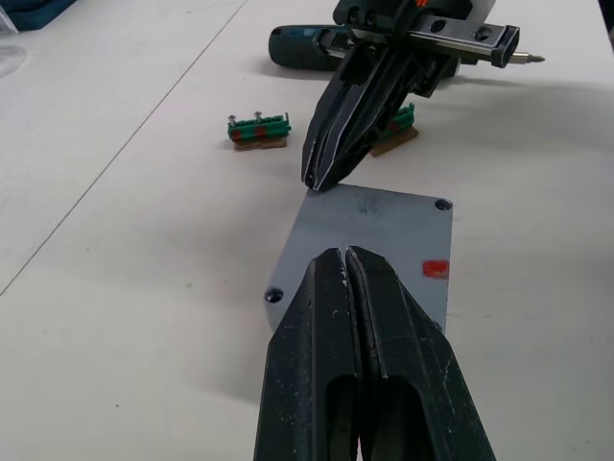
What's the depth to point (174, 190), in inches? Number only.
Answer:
11.0
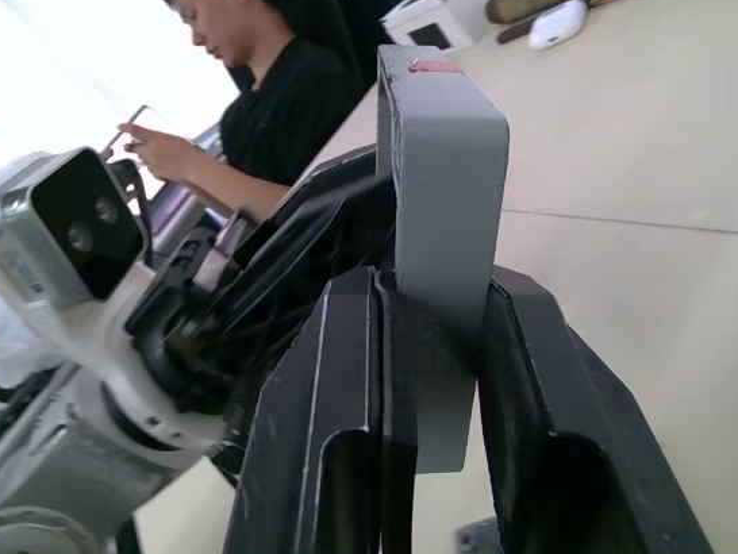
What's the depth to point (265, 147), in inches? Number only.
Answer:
40.2
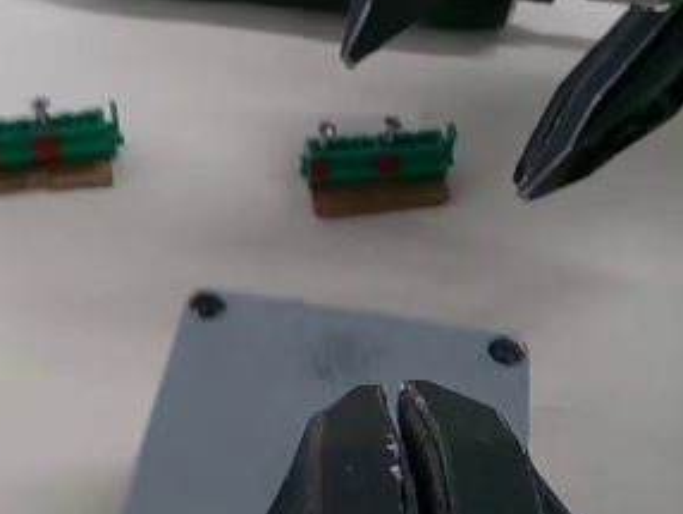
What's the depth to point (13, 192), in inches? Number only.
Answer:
11.5
